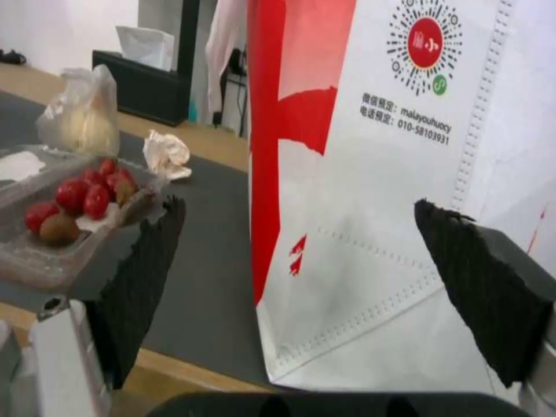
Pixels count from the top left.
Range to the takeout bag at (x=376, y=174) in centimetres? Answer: 17.8 centimeters
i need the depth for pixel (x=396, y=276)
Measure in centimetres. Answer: 19.0 centimeters
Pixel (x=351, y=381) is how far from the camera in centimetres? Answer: 21.1 centimeters
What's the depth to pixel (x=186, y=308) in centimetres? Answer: 25.7 centimeters
